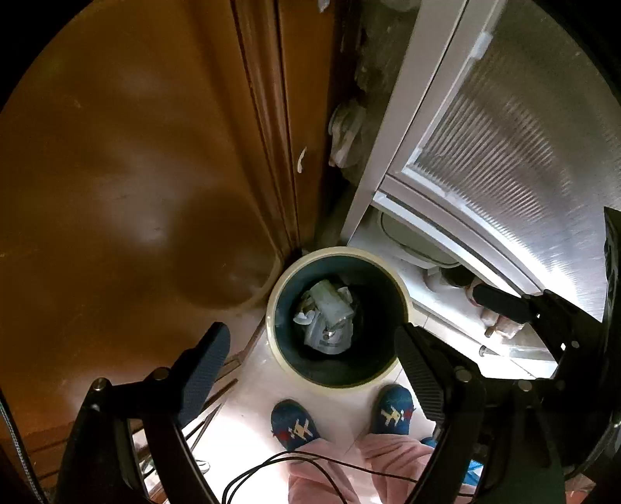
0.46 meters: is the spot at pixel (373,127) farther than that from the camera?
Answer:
Nope
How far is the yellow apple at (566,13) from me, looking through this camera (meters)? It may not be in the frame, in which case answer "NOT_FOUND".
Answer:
NOT_FOUND
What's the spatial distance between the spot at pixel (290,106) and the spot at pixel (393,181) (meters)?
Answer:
Roughly 0.123 meters
